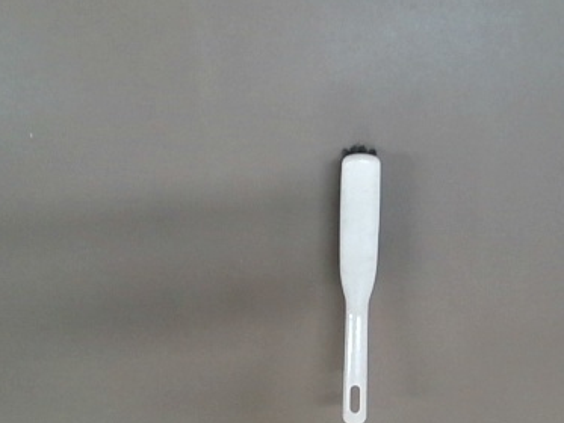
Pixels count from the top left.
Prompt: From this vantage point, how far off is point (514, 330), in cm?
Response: About 64.6cm.

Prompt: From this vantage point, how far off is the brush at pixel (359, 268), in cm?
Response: About 59.8cm.

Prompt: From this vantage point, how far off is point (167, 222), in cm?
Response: About 66.3cm.

